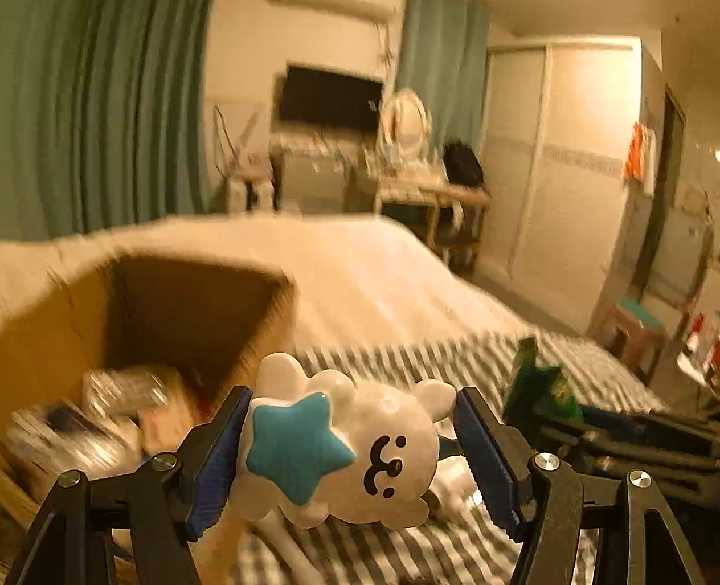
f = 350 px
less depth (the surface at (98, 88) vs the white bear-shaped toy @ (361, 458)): white bear-shaped toy @ (361, 458)
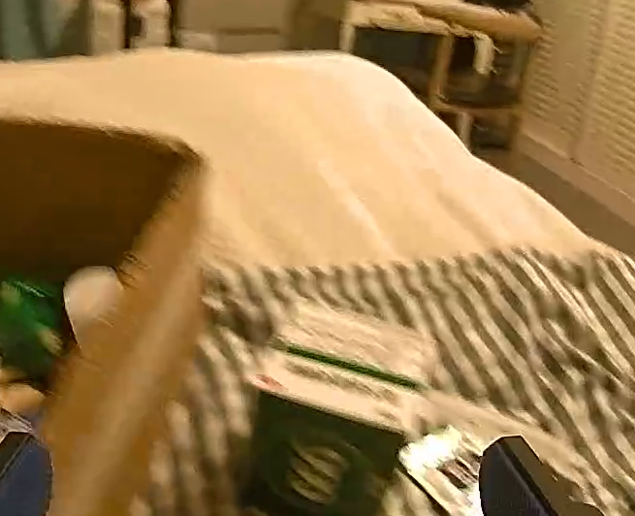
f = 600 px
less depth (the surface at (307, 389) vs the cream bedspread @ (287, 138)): surface at (307, 389)
